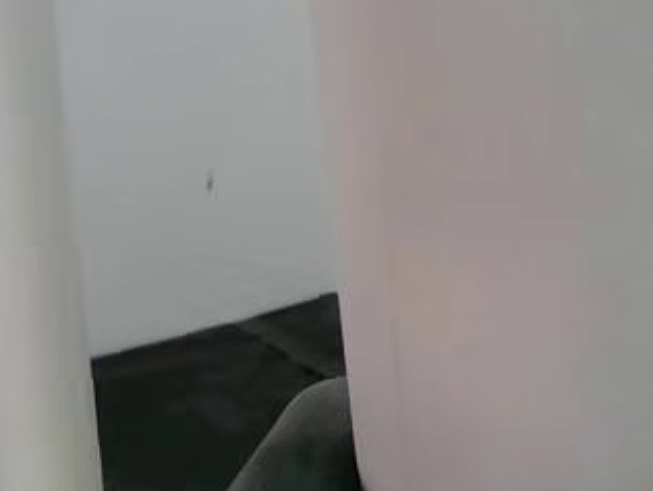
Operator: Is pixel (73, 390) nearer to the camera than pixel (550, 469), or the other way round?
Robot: Pixel (550, 469), by the look of it.
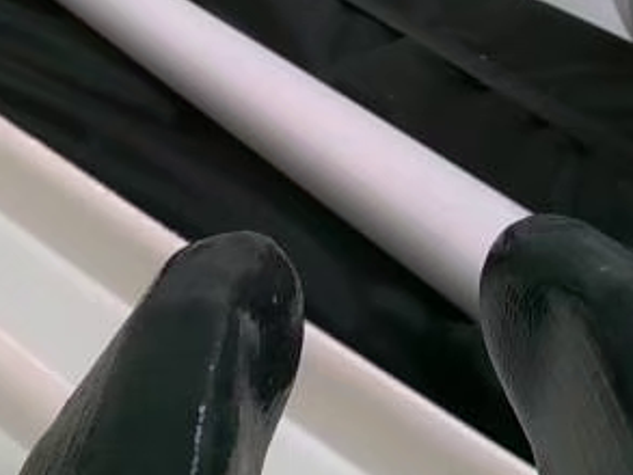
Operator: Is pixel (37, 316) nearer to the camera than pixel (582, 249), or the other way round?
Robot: Pixel (582, 249), by the look of it.
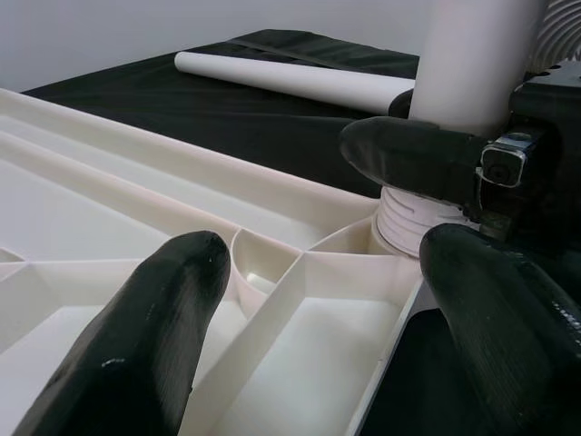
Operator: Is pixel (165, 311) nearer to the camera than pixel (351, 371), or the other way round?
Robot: Pixel (165, 311), by the look of it.
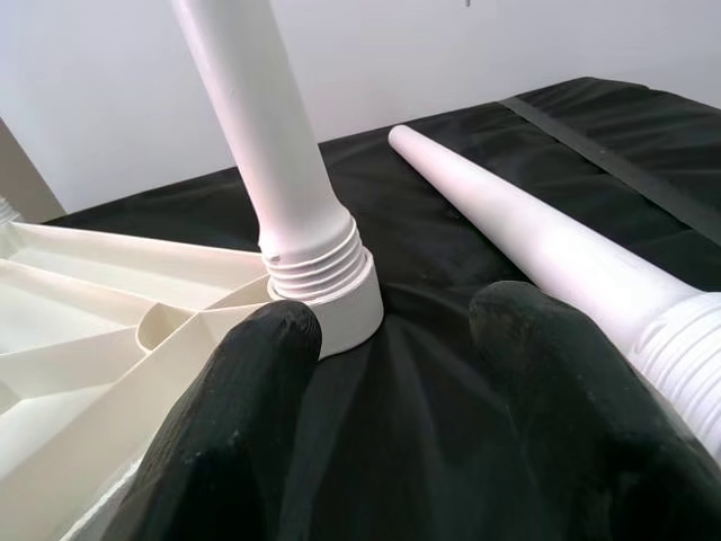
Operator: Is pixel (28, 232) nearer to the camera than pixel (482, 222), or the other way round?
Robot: Pixel (482, 222), by the look of it.
